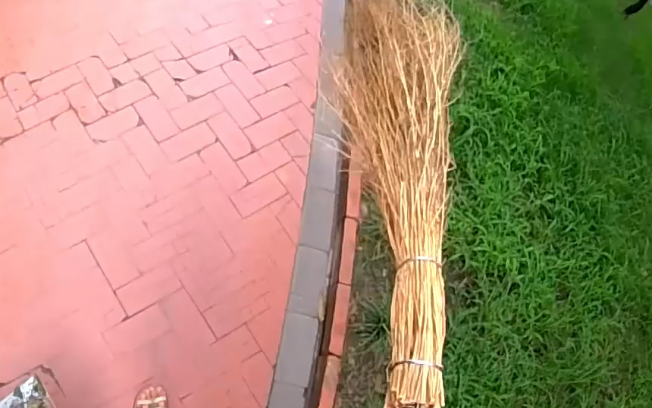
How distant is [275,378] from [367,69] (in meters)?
0.919

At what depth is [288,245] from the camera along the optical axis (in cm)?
151.3

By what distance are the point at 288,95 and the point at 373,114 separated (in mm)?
1010

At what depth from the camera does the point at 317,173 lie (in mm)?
1669

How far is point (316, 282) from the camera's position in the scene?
59.32 inches

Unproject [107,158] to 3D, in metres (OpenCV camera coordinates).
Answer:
(-0.710, -0.156, 1.416)

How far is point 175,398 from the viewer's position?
118.1cm

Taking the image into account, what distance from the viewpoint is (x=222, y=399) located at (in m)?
1.241

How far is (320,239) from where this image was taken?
157.2 cm

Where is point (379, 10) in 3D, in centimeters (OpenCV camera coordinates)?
(13.7, -41.3, 95.8)

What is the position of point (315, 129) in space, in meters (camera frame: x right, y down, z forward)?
(-0.032, -0.275, 1.747)

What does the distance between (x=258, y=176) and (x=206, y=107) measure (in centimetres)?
32.2

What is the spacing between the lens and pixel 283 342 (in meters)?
1.380

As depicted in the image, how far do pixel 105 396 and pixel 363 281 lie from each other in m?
0.865

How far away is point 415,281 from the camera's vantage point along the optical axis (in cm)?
57.3

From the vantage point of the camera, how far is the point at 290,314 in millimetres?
1430
